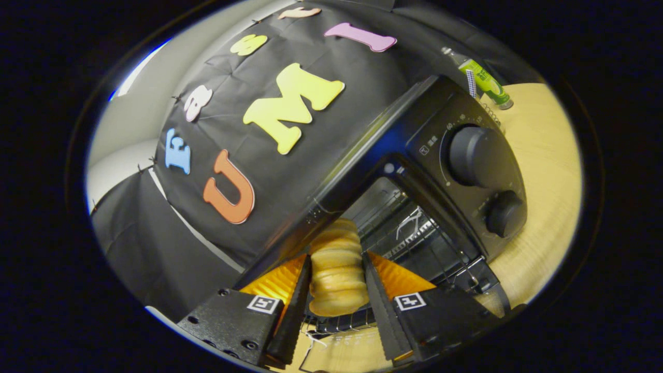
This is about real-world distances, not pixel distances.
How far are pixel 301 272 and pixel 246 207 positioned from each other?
2.028ft

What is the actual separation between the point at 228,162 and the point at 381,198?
636 mm

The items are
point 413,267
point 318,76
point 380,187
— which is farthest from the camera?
point 318,76

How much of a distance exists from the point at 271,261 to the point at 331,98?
554 mm

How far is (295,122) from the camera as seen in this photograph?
0.52 m

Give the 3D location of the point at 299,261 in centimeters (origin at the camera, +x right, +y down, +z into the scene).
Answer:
(-2.9, 6.2, 12.4)

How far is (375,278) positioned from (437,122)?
10.9 centimetres

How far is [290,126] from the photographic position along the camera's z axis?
53.0 centimetres

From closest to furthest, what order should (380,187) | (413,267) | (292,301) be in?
(292,301)
(413,267)
(380,187)

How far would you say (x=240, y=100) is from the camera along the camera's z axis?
0.56 m

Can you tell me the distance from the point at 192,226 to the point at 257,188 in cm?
58.7

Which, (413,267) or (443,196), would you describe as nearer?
(443,196)

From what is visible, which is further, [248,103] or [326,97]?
[248,103]

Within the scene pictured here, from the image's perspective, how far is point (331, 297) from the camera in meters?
0.10

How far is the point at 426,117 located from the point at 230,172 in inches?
29.00

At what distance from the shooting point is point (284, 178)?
56.7cm

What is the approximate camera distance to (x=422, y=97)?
60mm

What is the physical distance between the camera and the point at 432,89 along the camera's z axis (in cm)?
5.8

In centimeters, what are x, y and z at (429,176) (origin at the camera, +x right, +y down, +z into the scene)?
(4.5, -0.9, 7.3)

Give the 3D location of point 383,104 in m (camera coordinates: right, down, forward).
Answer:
(0.147, -0.312, 0.439)

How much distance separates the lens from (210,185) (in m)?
0.65

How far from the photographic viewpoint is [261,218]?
62.1 centimetres

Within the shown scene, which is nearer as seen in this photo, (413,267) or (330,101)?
(413,267)
